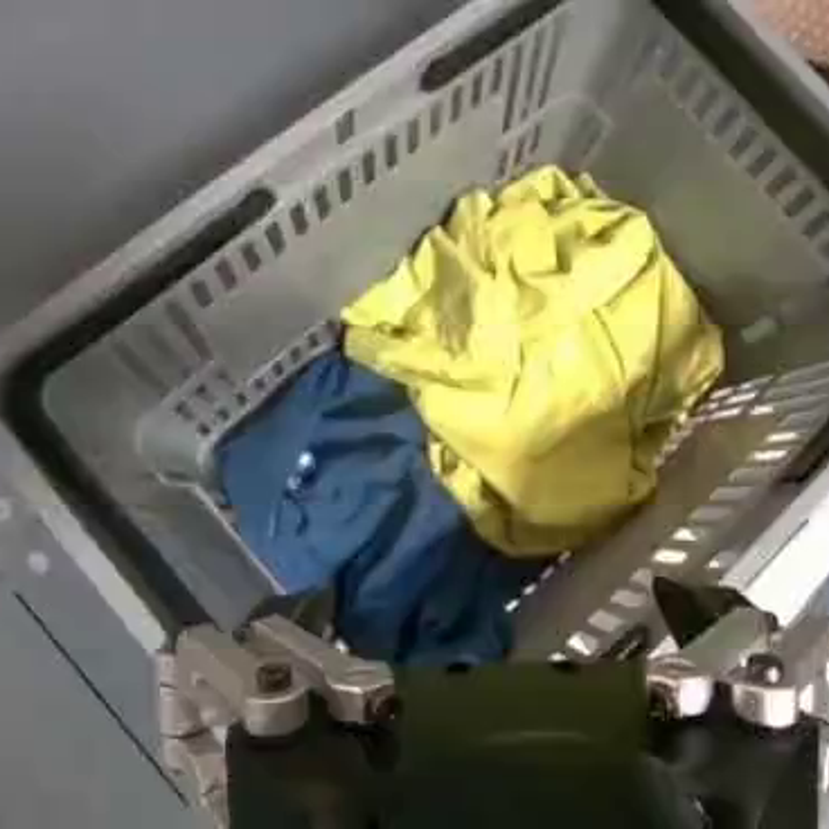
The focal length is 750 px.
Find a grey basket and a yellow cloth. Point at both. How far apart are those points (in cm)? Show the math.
Grey basket: pixel (643, 93), depth ≈ 47.2 cm
Yellow cloth: pixel (544, 334), depth ≈ 48.0 cm
Gap across the image ≈ 16.5 cm
Depth gap = 48.0 - 47.2 = 0.8 cm
Total distance = √(gap across the image² + depth gap²) = √(16.5² + 0.8²) = 16.5 cm
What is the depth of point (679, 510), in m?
0.42
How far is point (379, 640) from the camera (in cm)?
44.8
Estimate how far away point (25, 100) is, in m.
0.60
